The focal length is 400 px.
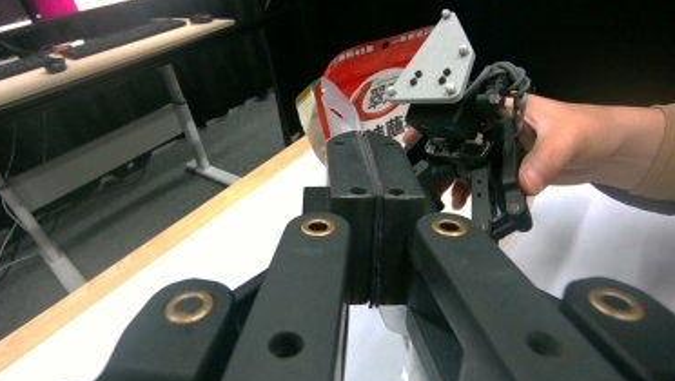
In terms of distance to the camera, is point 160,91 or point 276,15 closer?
point 276,15

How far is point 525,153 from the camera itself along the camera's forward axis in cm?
26.3

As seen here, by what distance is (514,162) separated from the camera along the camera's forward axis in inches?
9.56

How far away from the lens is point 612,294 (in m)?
0.061

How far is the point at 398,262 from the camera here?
9.3 centimetres

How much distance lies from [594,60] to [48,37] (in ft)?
6.109

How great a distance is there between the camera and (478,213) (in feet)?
0.786

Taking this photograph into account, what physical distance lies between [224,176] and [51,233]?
32.12 inches

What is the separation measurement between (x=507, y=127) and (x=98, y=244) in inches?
72.44

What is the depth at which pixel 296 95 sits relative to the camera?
5.335ft

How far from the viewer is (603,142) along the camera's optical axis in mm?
268

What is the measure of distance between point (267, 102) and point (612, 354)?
9.118ft

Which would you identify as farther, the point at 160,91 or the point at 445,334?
the point at 160,91

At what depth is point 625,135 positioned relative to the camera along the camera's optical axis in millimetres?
271

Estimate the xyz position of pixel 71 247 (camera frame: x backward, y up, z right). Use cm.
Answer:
(-167.9, -24.5, -114.2)

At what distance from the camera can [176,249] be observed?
0.512 meters

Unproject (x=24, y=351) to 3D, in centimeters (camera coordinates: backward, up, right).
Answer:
(-42.3, -17.3, -33.8)

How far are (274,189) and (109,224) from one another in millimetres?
1532

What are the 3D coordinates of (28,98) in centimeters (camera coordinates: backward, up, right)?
(-100.5, 23.8, -80.1)

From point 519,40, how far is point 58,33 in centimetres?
172.4

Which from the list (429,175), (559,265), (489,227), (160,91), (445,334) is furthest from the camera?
(160,91)

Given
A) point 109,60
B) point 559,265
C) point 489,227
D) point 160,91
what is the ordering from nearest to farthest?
point 489,227 < point 559,265 < point 109,60 < point 160,91

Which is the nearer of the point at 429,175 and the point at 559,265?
the point at 429,175
